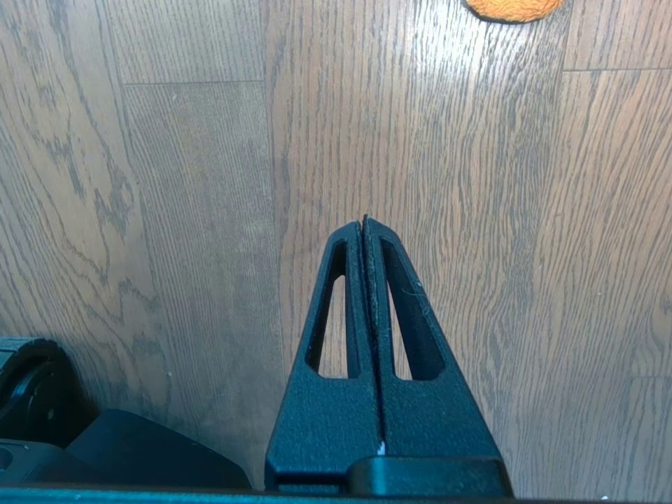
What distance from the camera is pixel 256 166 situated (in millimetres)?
418

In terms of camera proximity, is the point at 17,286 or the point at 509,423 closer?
the point at 17,286

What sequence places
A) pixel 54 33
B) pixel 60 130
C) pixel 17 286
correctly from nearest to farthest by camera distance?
pixel 54 33 → pixel 60 130 → pixel 17 286

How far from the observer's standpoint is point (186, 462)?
455 mm

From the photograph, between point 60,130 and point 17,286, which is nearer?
point 60,130

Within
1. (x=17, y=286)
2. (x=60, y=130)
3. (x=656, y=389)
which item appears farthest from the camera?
(x=656, y=389)

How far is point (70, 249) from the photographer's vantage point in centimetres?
45.0

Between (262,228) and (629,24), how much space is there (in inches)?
14.31

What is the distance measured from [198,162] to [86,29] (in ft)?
0.471

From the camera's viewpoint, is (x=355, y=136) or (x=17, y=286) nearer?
(x=355, y=136)

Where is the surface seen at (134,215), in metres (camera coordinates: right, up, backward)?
(-0.201, 0.036, -0.436)

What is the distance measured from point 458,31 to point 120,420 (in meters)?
0.488

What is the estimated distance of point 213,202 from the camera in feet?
1.413

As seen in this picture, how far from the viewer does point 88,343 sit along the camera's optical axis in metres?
0.491

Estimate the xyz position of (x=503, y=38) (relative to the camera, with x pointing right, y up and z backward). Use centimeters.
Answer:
(13.9, 17.9, -37.7)

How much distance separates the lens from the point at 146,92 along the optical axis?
1.296 feet

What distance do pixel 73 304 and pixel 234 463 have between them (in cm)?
25.2

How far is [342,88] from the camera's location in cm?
39.2

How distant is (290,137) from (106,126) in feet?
0.557

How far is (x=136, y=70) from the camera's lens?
38.8 centimetres

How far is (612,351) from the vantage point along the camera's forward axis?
490 mm

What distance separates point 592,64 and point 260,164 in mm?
302

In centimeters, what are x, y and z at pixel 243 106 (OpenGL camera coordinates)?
(-8.4, 13.0, -39.8)
